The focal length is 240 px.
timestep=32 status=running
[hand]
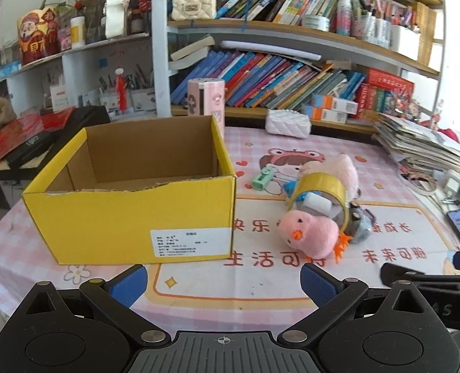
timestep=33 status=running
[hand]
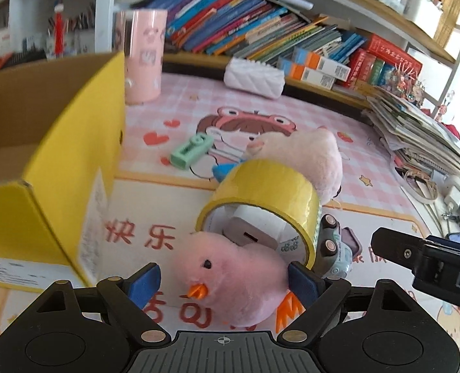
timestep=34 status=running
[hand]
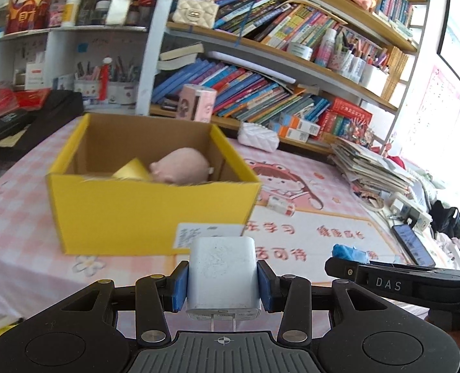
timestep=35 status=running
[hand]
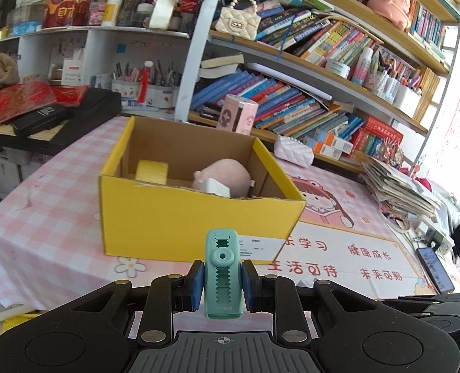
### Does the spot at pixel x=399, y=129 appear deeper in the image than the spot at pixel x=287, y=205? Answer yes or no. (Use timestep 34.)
yes

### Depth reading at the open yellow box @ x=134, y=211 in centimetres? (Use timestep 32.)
22.9 cm

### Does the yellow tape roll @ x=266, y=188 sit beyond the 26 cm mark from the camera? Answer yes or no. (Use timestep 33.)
no

